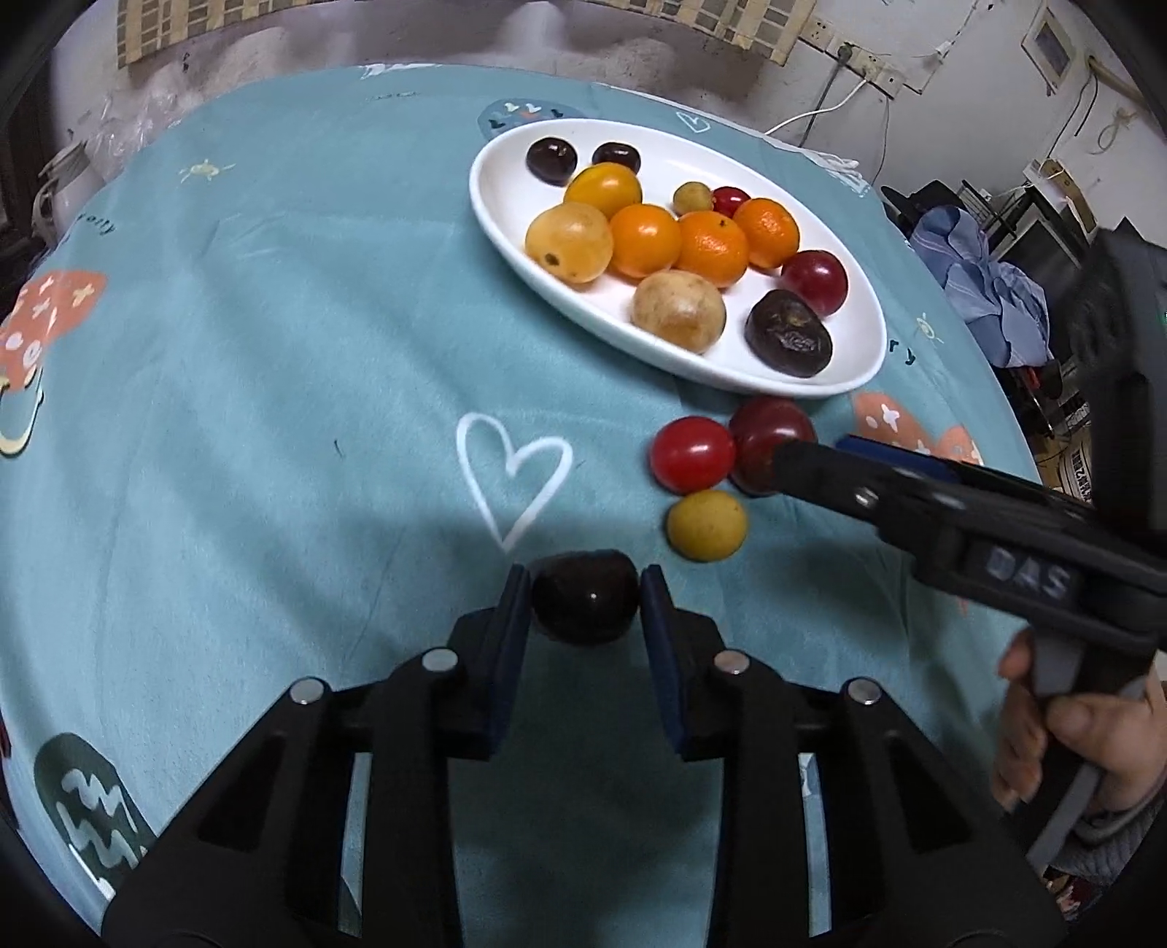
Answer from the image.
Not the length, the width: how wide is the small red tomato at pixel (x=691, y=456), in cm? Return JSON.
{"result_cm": 3.2}

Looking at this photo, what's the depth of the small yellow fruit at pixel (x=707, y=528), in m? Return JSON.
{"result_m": 0.141}

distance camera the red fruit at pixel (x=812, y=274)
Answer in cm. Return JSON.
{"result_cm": 21.3}

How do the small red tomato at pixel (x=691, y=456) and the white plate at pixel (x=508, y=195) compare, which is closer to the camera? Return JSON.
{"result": "small red tomato"}

